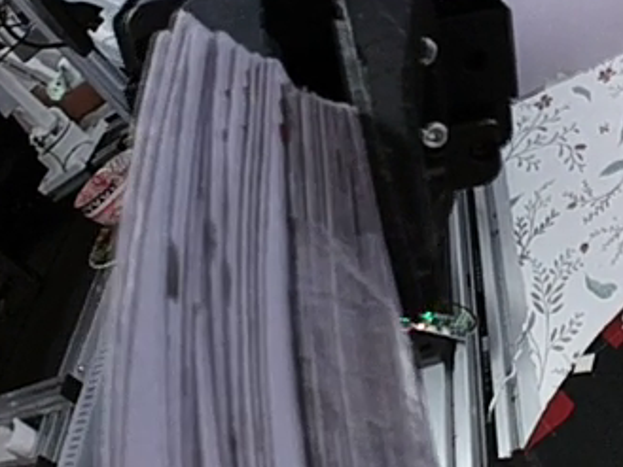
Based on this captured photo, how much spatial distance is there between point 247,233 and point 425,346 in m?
0.408

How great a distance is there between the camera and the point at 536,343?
406 millimetres

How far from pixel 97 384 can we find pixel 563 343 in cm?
54.3

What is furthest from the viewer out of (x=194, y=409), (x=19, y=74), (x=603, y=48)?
(x=19, y=74)

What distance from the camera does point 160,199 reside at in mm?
65

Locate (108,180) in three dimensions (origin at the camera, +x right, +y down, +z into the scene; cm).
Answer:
(-28.7, -6.9, 88.3)

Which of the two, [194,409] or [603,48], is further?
[603,48]

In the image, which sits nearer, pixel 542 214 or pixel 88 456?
pixel 542 214

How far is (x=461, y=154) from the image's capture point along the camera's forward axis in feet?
0.532

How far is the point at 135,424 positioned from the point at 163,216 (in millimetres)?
22

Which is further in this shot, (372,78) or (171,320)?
(372,78)

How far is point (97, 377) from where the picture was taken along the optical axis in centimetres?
73.6

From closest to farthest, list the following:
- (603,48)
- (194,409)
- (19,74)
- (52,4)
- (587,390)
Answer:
(194,409), (587,390), (52,4), (603,48), (19,74)

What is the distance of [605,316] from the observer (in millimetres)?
384

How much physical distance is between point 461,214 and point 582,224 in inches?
4.41

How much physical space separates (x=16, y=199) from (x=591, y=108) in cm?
343.3

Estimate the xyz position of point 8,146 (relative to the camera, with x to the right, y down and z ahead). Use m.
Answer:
(-1.713, -0.437, 3.347)

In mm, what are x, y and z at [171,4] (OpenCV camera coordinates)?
(-33, -51, 139)

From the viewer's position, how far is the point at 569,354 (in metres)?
0.384

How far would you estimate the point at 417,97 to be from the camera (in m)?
0.113

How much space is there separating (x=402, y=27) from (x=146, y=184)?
2.79 inches

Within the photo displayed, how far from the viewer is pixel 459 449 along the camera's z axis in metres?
0.396

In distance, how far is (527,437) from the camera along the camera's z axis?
368mm
